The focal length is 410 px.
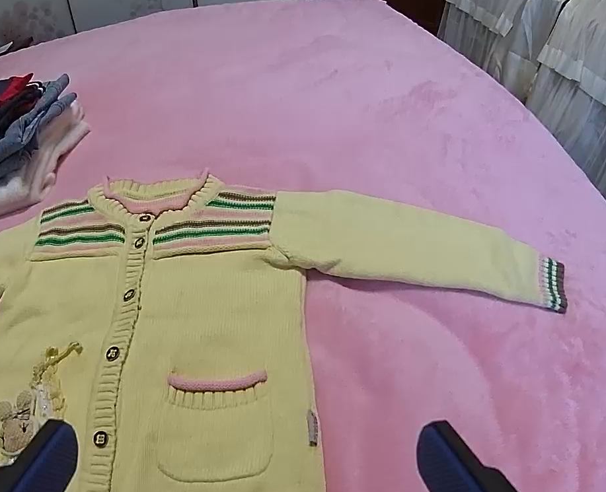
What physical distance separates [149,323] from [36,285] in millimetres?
141

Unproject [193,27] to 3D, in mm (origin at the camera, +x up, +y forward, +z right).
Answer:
(670, 1066, -300)

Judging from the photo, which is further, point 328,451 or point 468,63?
point 468,63

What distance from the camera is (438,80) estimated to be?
0.703m

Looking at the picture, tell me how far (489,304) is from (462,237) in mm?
79

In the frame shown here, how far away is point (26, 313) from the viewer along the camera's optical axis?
0.315 meters

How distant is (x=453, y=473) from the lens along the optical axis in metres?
0.084

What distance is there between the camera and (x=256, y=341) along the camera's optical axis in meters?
0.305

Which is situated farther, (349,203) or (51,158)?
(51,158)

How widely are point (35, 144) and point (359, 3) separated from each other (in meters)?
1.228

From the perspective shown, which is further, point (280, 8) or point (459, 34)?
point (459, 34)

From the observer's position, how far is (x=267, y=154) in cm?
50.5

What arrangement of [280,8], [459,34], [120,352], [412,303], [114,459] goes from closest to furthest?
[114,459] → [120,352] → [412,303] → [280,8] → [459,34]

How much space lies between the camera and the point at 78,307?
32.7 centimetres

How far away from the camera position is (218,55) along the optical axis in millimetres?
828

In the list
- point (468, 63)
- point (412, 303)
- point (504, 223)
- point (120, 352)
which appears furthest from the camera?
point (468, 63)

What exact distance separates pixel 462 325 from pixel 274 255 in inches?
7.03

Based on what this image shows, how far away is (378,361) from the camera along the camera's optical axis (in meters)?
0.301

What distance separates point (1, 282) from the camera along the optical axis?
0.342m

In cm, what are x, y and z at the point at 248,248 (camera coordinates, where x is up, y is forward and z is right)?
(-0.2, 37.7, -5.0)

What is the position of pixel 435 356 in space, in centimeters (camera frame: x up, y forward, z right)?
(-8.5, 30.6, 10.8)

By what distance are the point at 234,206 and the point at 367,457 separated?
0.281 meters

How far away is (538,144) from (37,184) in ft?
2.417
